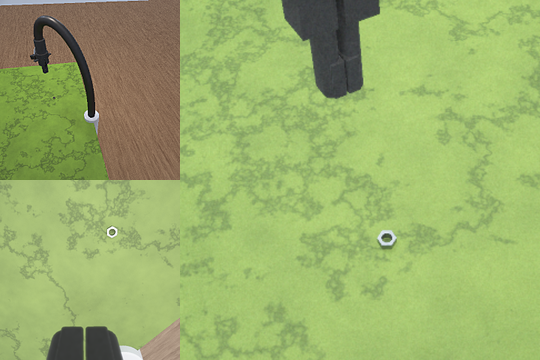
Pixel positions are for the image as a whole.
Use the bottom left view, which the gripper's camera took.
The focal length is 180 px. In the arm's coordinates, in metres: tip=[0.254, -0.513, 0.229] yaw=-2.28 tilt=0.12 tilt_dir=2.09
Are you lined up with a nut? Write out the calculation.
Nut: at (114, 234)
Going straight down, the gripper lands at: (89, 236)
Offset right in the image ~ 0.040 m
Offset up in the image ~ 0.005 m
Image right, in the arm's axes = (cos(yaw), sin(yaw)) = (cos(-2.28), sin(-2.28)) = (-0.651, -0.759)
Image up, in the arm's axes = (-sin(yaw), cos(yaw)) = (0.759, -0.651)
Move = offset right * image right + offset up * image up = 0.040 * (-0.651, -0.759) + 0.005 * (0.759, -0.651) = (-0.022, -0.034) m
Target = tip + move = (0.254, -0.513) + (-0.022, -0.034) = (0.232, -0.547) m
Length of the move = sqrt((-0.022)**2 + (-0.034)**2) = 0.040 m
Lined up (within 0.02 m)? 0.040 >= 0.02, so no
